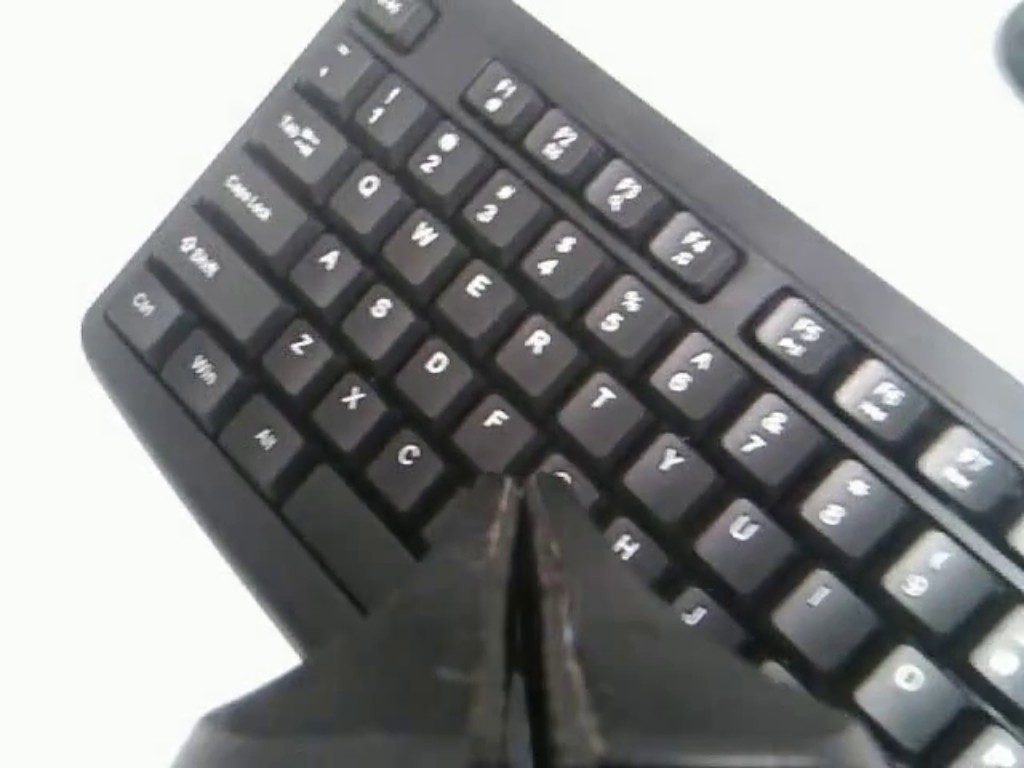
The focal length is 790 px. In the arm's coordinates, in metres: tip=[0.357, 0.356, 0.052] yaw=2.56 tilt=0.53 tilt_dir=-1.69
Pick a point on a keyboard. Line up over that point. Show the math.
Keyboard: at (456, 263)
Where the gripper would land: (570, 537)
Offset right in the picture ≈ -0.028 m
Offset up in the picture ≈ 0.061 m
Picture right, in the arm's axes = (cos(yaw), sin(yaw)) = (cos(2.56), sin(2.56)) = (-0.836, 0.549)
Picture up, in the arm's axes = (-sin(yaw), cos(yaw)) = (-0.549, -0.836)
Move = offset right × picture right + offset up × picture up = -0.028 × (-0.836, 0.549) + 0.061 × (-0.549, -0.836) = (-0.010, -0.066) m
Target = tip + move = (0.357, 0.356) + (-0.010, -0.066) = (0.347, 0.290) m
Length of the move = √((-0.010)² + (-0.066)²) = 0.067 m
Lined up already (within 0.02 m)? 0.067 ≥ 0.02, so no
